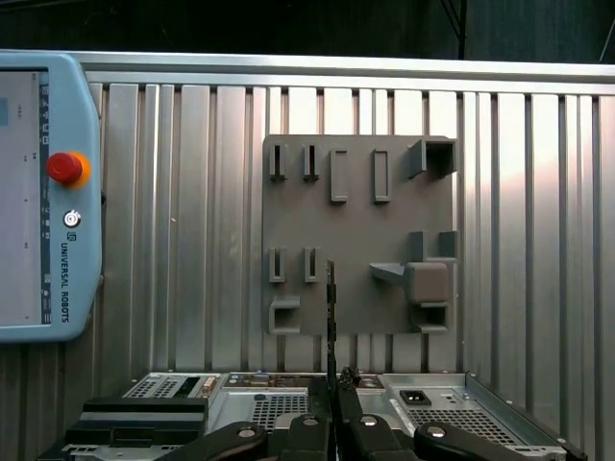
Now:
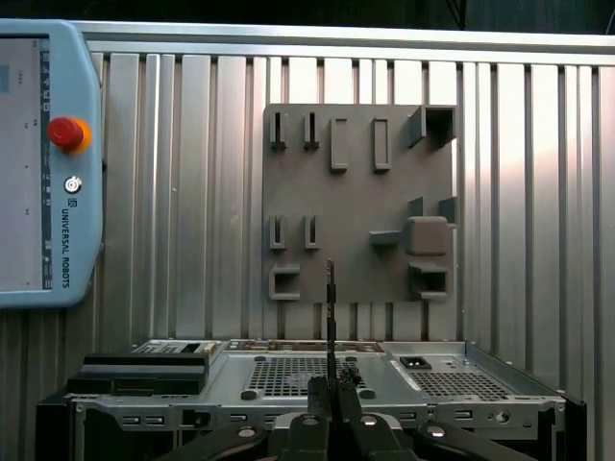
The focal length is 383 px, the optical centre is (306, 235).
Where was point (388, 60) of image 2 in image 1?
[388, 90]
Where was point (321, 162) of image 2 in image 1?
[321, 194]
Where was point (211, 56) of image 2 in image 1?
[211, 86]
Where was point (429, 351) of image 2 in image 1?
[428, 383]
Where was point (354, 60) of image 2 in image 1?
[354, 89]
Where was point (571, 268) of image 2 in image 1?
[571, 298]
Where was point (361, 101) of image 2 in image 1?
[361, 131]
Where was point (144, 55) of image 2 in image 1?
[143, 85]
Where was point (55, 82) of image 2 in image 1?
[54, 115]
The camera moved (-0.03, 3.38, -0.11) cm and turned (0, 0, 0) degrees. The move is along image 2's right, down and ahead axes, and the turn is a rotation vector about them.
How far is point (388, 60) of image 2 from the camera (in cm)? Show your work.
In image 1: (388, 90)
Lens distortion: small
Without the rotation = (388, 90) rotated by (0, 0, 0) degrees = (388, 90)
Shift in y = 90 - 60 = 30 px
Pixels from centre = 90 - 235 = -145 px
Depth = (focal length · move down - pixels from centre · move ahead) / shift = (383 · 3.38 - (-145) · (-0.11)) / 30 = (1294.54 - 15.95) / 30 = 1278.59 / 30 = 42.6 cm
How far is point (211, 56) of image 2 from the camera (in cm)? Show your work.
In image 1: (211, 86)
Lens distortion: small
Without the rotation = (211, 86) rotated by (0, 0, 0) degrees = (211, 86)
Shift in y = 86 - 56 = 30 px
Pixels from centre = 86 - 235 = -149 px
Depth = (focal length · move down - pixels from centre · move ahead) / shift = (383 · 3.38 - (-149) · (-0.11)) / 30 = (1294.54 - 16.39) / 30 = 1278.15 / 30 = 42.6 cm
